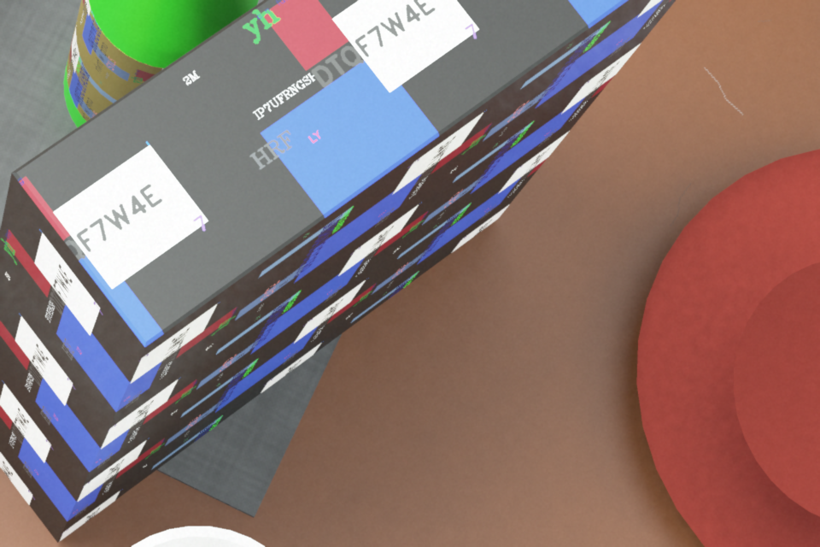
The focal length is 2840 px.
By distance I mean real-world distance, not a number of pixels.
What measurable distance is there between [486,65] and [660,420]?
0.302 meters

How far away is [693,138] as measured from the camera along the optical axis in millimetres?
1019

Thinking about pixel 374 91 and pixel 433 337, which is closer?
pixel 374 91

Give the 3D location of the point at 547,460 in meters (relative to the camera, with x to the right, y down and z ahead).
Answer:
(0.047, 0.064, 0.979)

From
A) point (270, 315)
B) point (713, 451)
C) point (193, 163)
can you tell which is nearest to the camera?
point (193, 163)

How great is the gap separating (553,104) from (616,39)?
0.040 m

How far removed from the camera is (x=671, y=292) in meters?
0.988

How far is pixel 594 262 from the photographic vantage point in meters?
1.000

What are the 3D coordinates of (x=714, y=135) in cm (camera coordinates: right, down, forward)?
(10.9, -5.0, 102.1)

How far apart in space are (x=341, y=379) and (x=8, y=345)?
0.193 meters

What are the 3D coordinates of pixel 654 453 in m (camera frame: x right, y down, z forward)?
(0.084, 0.061, 0.971)

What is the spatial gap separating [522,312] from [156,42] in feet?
0.629

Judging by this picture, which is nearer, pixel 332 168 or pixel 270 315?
pixel 332 168

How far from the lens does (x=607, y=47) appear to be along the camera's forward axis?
2.526ft

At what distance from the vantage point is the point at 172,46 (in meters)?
0.864

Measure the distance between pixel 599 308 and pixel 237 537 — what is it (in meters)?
0.205

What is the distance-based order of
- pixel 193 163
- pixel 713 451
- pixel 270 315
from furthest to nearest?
1. pixel 713 451
2. pixel 270 315
3. pixel 193 163

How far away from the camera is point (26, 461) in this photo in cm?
89.2

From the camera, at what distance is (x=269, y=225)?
678 mm

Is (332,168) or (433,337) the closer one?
(332,168)

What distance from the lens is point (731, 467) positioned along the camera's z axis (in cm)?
98.1

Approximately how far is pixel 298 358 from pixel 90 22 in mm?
136

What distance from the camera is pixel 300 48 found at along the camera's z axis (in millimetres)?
691
